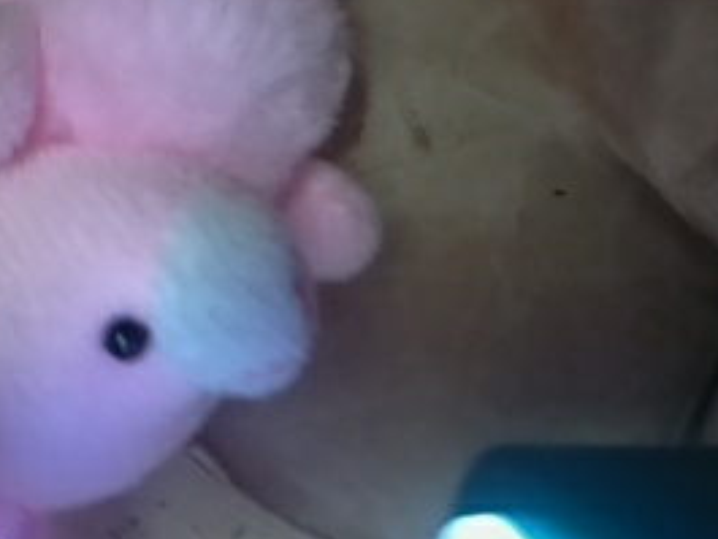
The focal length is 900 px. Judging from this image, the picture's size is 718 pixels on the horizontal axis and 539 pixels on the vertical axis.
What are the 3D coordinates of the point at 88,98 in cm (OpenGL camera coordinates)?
(-2.6, 1.7, -8.4)

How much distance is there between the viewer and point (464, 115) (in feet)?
0.399

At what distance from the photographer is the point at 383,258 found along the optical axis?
119mm

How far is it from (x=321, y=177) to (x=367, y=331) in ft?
0.085

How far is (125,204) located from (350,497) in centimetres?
5.4

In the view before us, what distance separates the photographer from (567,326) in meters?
0.123

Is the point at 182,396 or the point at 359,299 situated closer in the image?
the point at 182,396

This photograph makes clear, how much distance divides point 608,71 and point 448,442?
50mm

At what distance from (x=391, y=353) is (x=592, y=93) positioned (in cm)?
4.1

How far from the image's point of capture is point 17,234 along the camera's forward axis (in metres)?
0.076

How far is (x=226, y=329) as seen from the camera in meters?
0.078

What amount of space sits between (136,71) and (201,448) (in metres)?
0.052

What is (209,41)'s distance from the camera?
0.283 feet

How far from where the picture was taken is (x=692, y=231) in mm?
126

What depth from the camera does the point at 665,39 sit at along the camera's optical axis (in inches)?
4.20

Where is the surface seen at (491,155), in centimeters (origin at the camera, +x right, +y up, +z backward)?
(1.8, 1.5, -12.2)

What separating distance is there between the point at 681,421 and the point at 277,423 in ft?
0.175

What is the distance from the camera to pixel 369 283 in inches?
4.66

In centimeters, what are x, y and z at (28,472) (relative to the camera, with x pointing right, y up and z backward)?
(-3.0, -1.9, -7.9)
